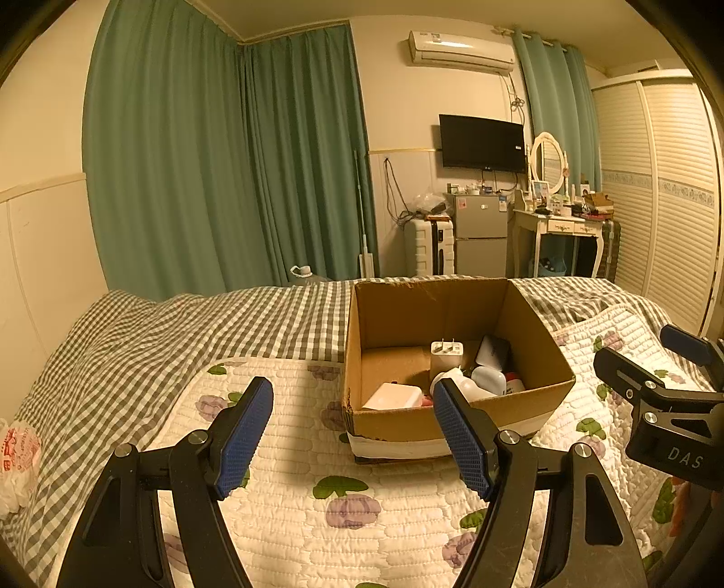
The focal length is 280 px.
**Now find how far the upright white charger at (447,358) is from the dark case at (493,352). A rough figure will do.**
Approximately 7 centimeters.

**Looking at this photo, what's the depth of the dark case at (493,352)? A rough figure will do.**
Approximately 32 centimeters.

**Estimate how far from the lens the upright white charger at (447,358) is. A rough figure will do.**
Approximately 31 centimeters.

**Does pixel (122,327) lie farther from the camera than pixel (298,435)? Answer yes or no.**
Yes.

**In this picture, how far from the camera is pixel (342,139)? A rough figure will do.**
Approximately 189 centimeters.

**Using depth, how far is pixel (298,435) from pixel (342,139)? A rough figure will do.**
Approximately 219 centimeters.

